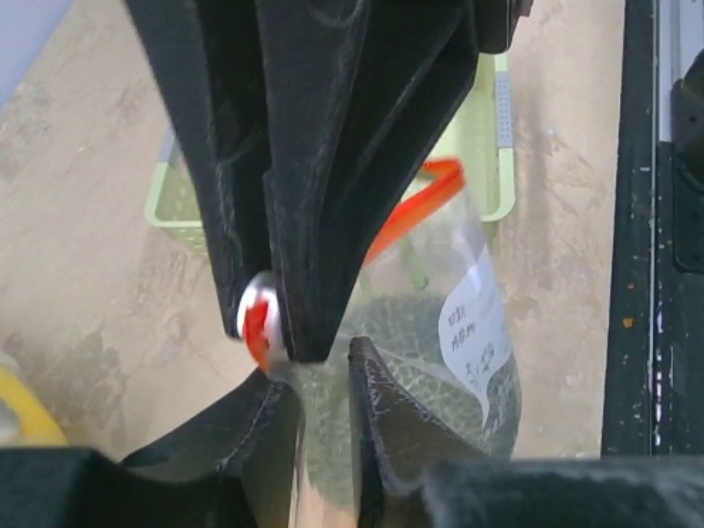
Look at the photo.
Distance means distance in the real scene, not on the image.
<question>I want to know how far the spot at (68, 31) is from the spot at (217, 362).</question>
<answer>roughly 53.1 cm</answer>
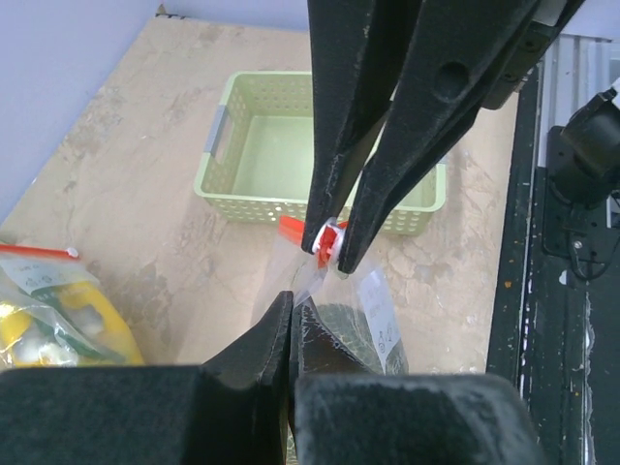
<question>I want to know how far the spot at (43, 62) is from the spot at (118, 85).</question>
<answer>roughly 11.7 cm</answer>
